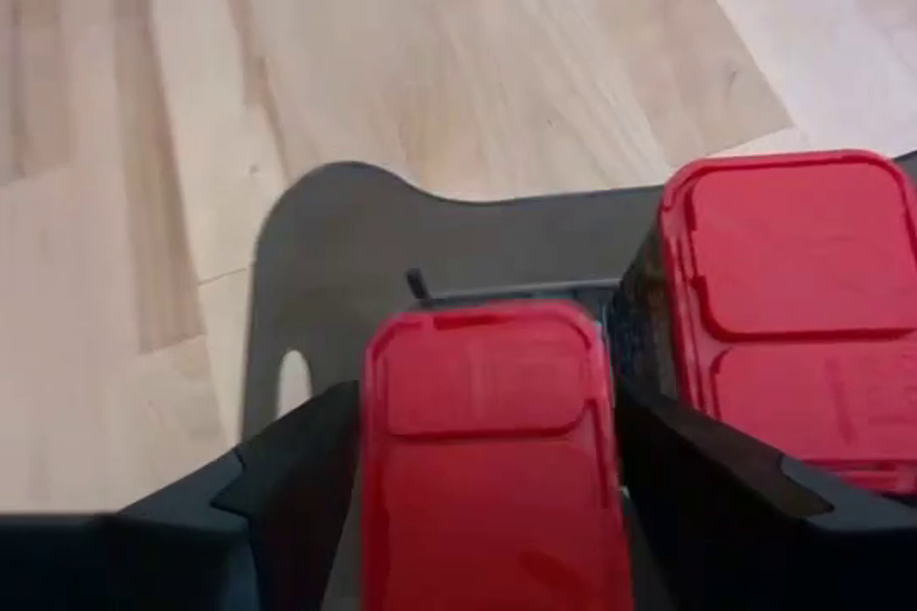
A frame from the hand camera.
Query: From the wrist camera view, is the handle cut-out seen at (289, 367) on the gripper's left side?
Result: Yes.
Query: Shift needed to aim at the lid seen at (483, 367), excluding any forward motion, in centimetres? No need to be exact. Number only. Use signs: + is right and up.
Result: 0, 1
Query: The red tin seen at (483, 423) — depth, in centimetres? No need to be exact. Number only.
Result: 9
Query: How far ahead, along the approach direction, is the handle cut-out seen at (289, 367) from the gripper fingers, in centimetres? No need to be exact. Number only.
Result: 8
